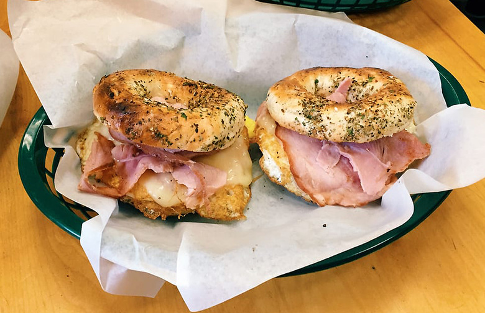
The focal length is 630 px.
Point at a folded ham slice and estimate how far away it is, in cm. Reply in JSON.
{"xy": [348, 165], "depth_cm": 39.2}
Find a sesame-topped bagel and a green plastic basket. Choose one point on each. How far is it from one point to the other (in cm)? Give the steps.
Sesame-topped bagel: at (169, 110), depth ≈ 36.7 cm
Green plastic basket: at (74, 212), depth ≈ 37.9 cm
Offset across the image ≈ 8.4 cm
Depth offset = 37.9 − 36.7 = 1.2 cm
Total distance = √(offset across the image² + depth offset²) = √(8.4² + 1.2²) = 8.5 cm
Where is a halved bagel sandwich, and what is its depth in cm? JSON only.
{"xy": [167, 145], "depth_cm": 35.8}
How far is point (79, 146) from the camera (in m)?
0.404
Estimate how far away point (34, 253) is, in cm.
36.4
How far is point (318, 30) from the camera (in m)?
0.448
